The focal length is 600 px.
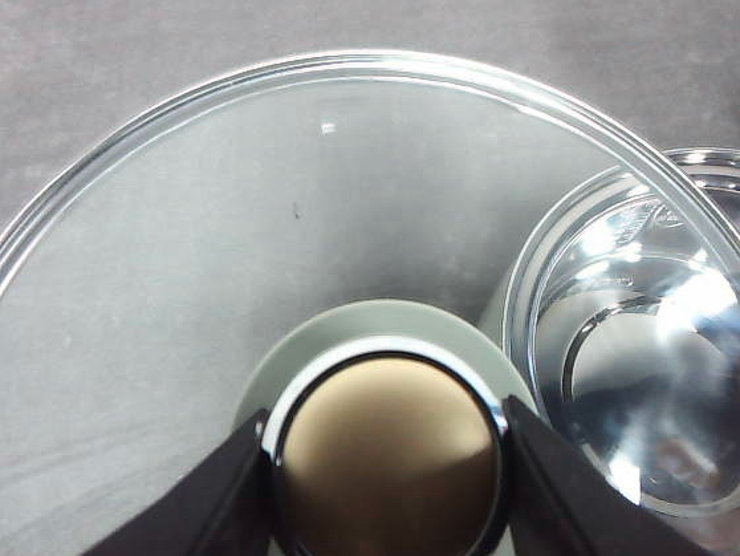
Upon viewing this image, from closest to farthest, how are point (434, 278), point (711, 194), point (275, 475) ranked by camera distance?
1. point (275, 475)
2. point (711, 194)
3. point (434, 278)

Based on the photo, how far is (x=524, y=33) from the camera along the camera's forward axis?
1.799 feet

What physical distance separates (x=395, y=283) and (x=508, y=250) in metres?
0.093

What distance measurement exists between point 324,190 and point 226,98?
12.46 inches

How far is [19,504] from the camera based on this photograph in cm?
41.3

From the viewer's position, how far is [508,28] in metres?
0.552

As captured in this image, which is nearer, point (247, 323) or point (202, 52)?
point (247, 323)

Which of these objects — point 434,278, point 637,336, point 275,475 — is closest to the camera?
point 275,475

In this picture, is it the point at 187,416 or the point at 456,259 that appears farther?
the point at 456,259

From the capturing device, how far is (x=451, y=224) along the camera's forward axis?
1.565ft

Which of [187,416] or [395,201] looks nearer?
[187,416]

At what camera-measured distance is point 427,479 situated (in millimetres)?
104

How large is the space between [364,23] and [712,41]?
318 millimetres

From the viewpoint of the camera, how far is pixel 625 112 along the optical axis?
50.6 cm

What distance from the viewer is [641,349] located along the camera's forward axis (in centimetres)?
38.9

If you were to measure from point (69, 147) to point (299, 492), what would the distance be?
50.2cm

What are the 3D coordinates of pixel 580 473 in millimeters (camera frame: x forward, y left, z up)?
(93, -33, -30)

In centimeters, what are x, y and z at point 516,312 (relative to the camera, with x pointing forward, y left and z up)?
(32.5, -8.0, -1.9)

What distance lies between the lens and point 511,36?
0.548 metres

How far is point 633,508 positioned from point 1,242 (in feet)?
0.534

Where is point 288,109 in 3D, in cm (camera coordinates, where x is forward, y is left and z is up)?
(52.0, 7.0, 14.4)

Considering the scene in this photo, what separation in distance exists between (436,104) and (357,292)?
172 mm

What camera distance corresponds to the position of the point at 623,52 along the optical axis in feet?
1.746
